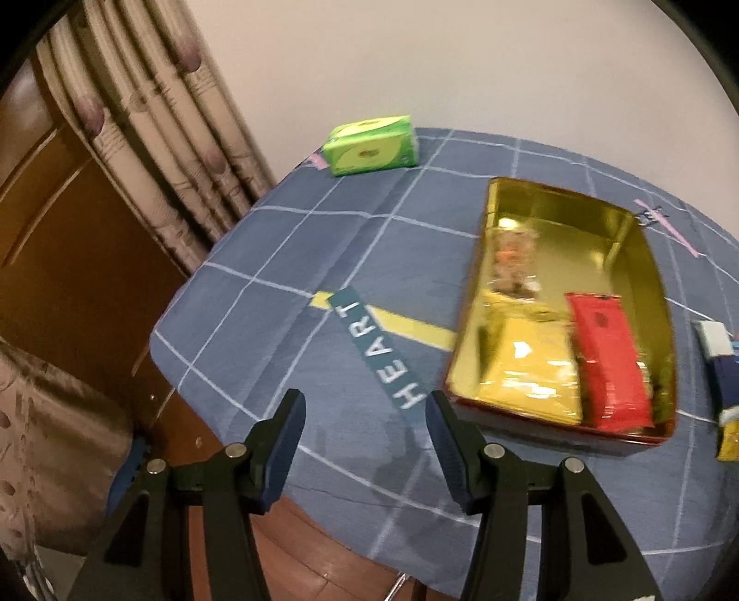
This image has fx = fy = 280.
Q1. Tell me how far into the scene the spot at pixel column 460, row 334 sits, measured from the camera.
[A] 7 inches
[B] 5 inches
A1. [A]

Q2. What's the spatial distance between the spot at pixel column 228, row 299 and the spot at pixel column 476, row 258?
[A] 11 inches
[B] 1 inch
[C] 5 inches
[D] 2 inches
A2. [A]

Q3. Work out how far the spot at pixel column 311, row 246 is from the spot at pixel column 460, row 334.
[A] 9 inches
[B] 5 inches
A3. [A]

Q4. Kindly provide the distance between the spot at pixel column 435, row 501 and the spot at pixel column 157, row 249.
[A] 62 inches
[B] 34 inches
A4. [B]

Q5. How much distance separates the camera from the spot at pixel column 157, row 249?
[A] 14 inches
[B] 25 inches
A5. [B]

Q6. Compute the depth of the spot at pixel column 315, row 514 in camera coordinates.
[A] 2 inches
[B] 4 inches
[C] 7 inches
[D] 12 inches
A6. [C]

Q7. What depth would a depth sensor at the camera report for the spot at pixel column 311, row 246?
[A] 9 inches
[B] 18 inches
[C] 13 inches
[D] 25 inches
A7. [C]

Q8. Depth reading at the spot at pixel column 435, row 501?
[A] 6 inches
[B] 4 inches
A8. [A]

